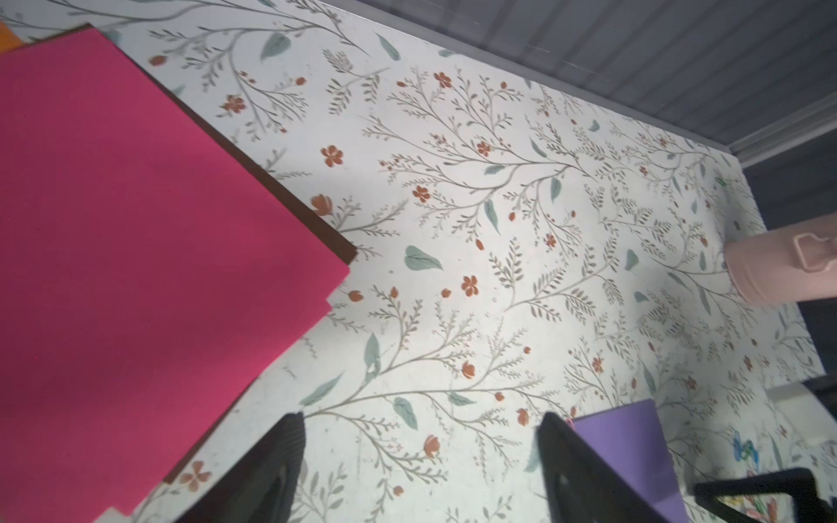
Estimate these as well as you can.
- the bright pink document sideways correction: 14 cm left
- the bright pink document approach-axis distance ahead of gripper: 8 cm
